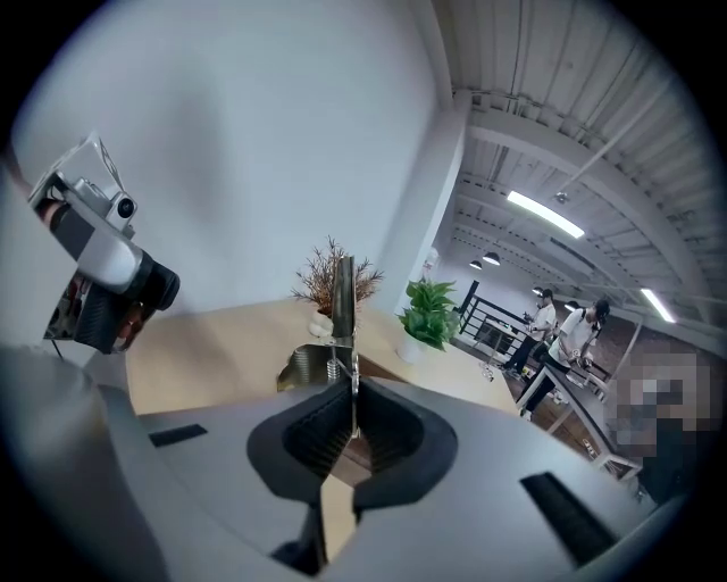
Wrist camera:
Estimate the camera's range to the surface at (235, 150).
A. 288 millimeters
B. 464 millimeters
A. 288 millimeters
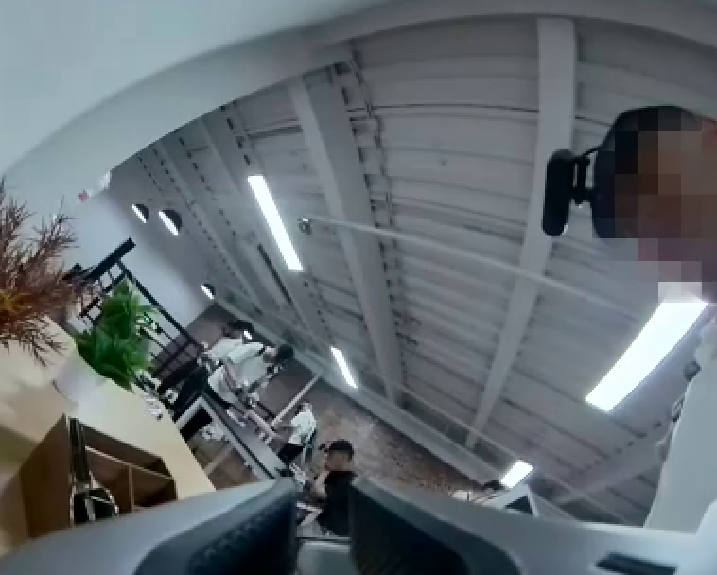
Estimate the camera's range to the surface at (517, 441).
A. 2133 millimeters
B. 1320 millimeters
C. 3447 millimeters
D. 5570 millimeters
C. 3447 millimeters
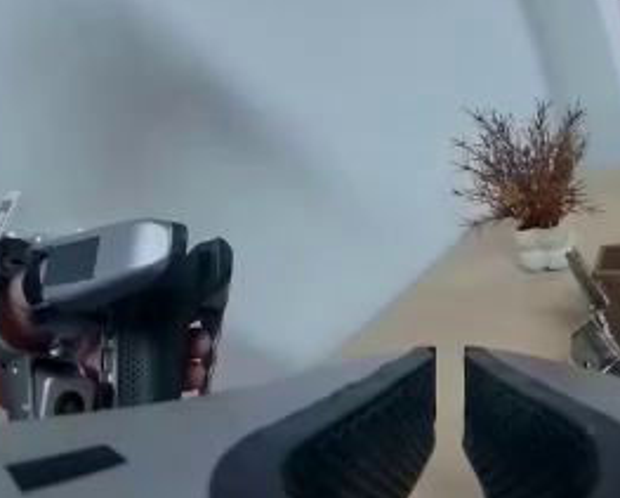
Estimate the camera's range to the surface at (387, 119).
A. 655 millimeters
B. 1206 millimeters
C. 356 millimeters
A. 655 millimeters
